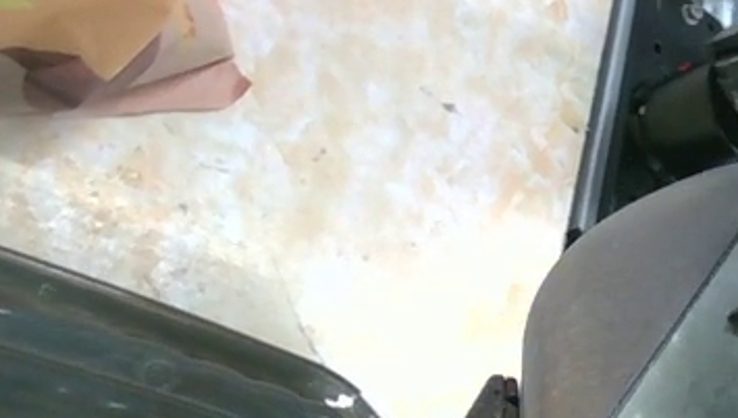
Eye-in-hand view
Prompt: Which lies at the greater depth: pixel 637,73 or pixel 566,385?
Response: pixel 637,73

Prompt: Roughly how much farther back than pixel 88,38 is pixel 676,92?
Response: 0.174 m

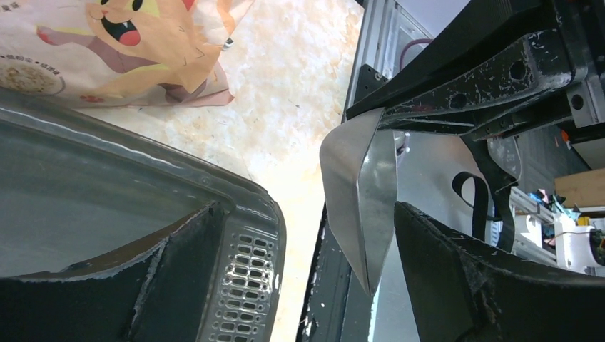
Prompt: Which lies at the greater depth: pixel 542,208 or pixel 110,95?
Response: pixel 542,208

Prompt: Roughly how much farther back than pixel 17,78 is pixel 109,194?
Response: 0.076 m

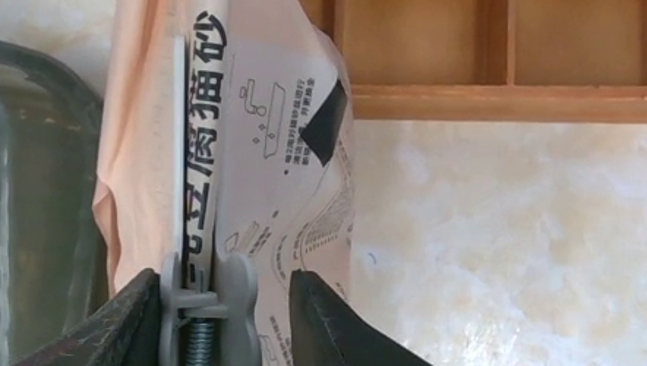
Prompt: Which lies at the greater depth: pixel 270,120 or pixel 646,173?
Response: pixel 646,173

